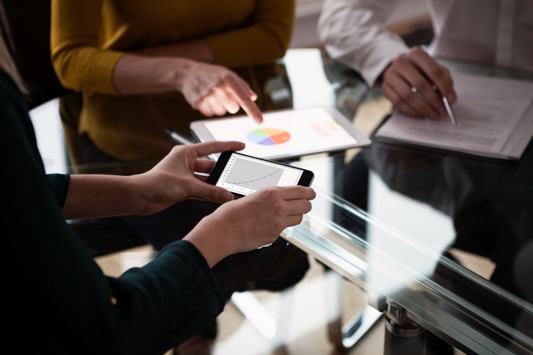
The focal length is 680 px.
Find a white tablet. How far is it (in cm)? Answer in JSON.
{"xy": [284, 132], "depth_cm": 90.8}
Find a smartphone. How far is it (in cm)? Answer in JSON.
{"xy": [254, 174], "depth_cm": 78.9}
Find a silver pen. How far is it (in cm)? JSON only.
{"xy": [447, 107], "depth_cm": 95.2}
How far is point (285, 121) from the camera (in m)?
0.935
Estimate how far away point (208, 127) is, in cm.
92.0
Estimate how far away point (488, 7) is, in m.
1.174
